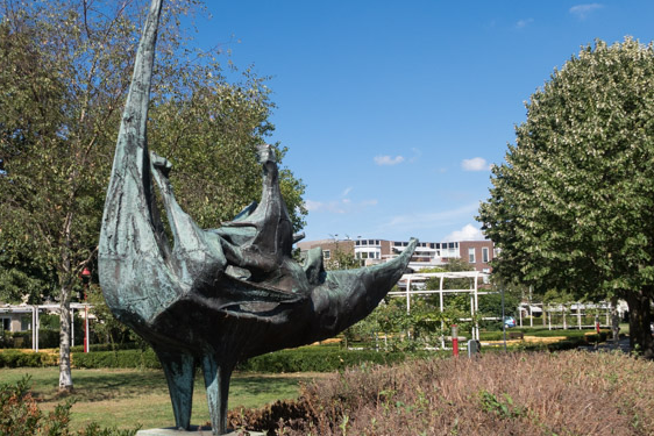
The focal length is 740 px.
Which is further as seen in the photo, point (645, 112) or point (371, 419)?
point (645, 112)

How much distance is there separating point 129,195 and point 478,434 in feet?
10.1

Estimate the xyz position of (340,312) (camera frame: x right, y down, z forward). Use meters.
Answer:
(0.12, 0.91, 7.11)

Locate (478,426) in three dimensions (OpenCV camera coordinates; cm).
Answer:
(109, 152, 551)

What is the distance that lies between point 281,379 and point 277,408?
16.3 metres

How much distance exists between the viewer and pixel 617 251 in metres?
22.8

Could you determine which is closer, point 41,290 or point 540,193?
point 540,193

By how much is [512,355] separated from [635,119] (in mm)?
14174

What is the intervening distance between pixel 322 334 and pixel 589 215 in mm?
16733

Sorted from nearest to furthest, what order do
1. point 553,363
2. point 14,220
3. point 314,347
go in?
point 553,363, point 14,220, point 314,347

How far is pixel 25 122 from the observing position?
18499 mm

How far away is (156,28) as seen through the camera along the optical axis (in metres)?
6.14

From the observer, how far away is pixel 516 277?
108 feet

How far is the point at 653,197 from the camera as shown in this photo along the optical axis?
2331 cm

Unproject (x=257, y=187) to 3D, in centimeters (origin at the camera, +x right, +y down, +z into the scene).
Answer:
(-273, -118, 2877)

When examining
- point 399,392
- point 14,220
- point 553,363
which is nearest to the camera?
point 399,392

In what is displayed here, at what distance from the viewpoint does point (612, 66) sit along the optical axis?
2816 cm

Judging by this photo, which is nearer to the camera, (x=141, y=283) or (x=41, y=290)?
(x=141, y=283)

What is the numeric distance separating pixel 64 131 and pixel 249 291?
49.6ft

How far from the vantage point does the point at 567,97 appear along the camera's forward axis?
28.5 m

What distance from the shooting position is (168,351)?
19.7 ft

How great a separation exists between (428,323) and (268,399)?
22.7 ft

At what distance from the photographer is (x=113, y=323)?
116 ft
